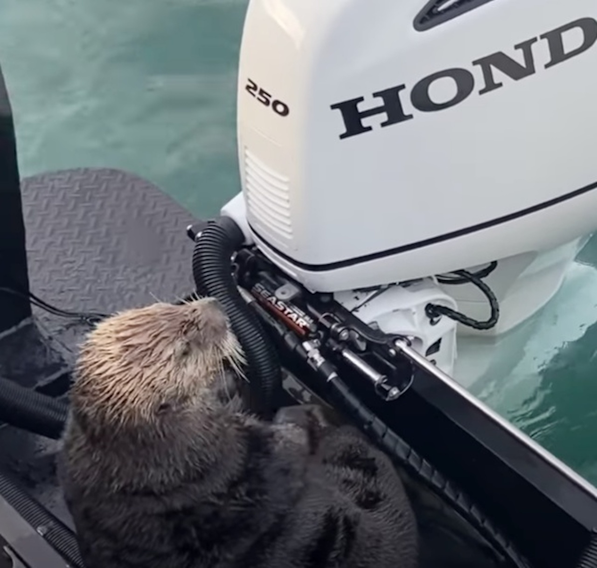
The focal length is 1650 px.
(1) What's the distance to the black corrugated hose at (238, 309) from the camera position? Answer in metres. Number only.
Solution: 2.83
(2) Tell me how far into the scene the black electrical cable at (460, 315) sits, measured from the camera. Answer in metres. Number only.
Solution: 2.79
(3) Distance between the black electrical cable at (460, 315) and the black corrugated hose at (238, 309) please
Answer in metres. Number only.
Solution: 0.38
